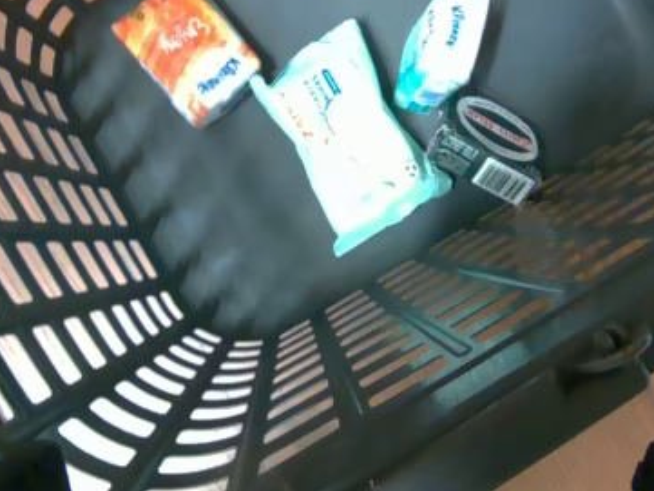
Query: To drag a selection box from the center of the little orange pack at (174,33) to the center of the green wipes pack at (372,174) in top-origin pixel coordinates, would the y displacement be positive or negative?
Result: positive
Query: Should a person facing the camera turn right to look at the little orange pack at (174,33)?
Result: yes
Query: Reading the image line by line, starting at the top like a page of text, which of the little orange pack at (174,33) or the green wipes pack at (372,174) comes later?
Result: the green wipes pack
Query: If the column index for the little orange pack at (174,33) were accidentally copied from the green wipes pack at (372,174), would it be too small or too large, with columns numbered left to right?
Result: too large
